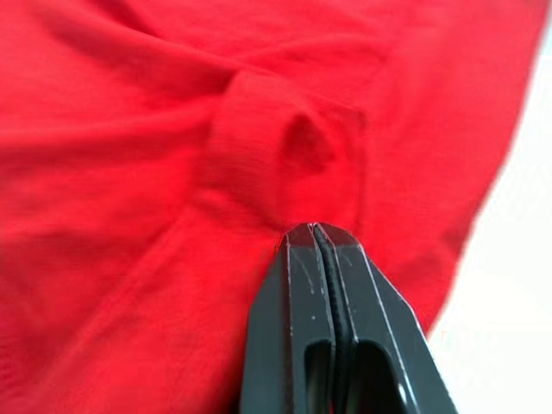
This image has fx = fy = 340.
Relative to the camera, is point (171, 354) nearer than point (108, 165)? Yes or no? Yes.
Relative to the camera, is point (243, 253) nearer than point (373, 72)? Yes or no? Yes.
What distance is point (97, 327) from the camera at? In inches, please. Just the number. 3.2
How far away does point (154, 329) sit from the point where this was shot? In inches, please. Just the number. 3.1
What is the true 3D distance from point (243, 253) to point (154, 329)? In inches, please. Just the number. 1.1
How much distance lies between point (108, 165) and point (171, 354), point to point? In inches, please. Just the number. 2.3
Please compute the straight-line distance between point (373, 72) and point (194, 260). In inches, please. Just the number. 3.9
